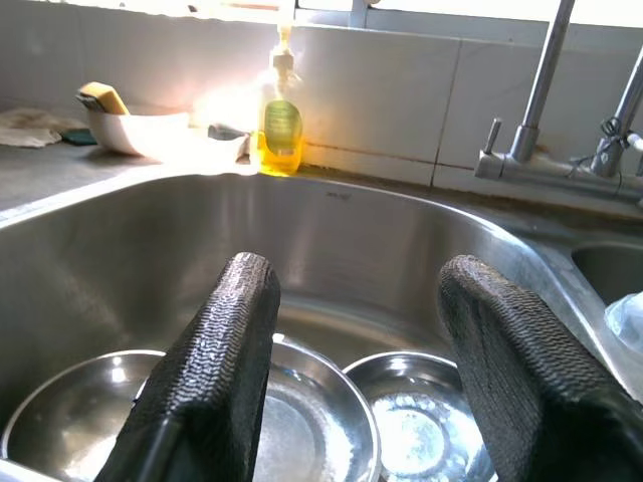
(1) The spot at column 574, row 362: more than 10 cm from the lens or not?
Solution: No
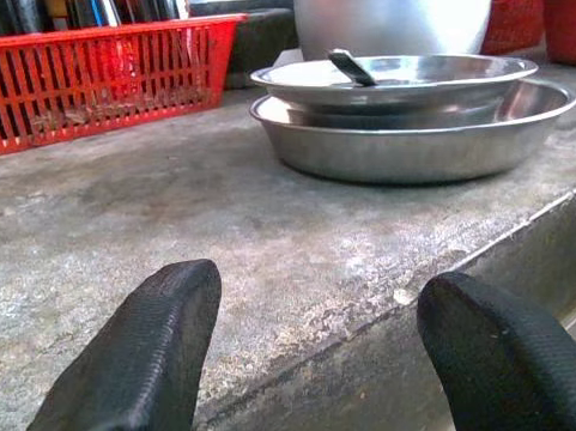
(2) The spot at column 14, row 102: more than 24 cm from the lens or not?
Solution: Yes
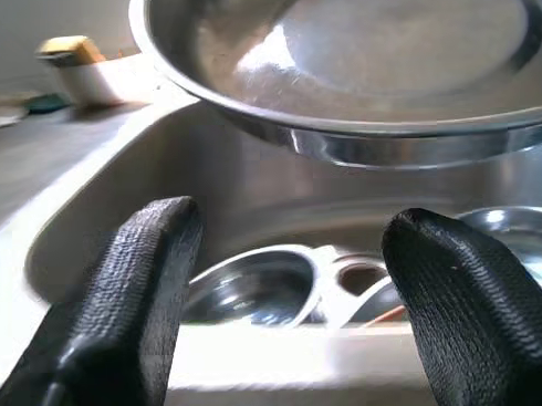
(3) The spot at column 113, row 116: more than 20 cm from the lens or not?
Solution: Yes
